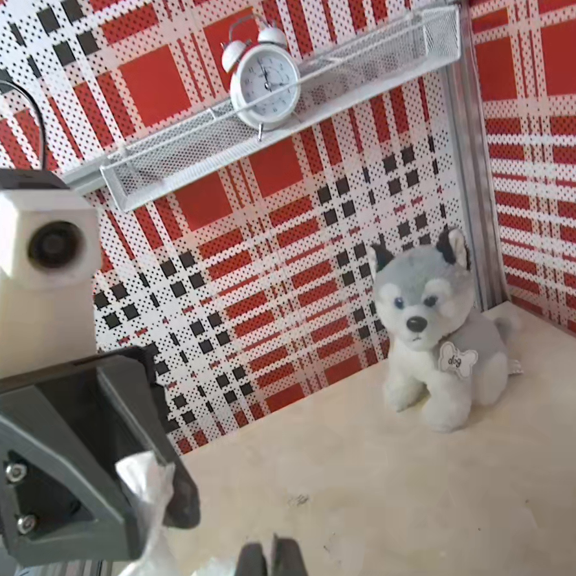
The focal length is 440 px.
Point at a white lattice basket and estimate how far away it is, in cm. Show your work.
Position in the image: (410, 46)
Opposite edges: (107, 186), (458, 24)
Size in the image = √((458 − 107)² + (186 − 24)²) = 387 px
Real size ≈ 45.2 cm
Distance from the camera = focal length × real size / size in the image = 440 × 45.2 / 387 = 51.4 cm
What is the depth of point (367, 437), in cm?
61.2
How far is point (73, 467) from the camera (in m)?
0.150
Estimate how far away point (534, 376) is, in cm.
58.8
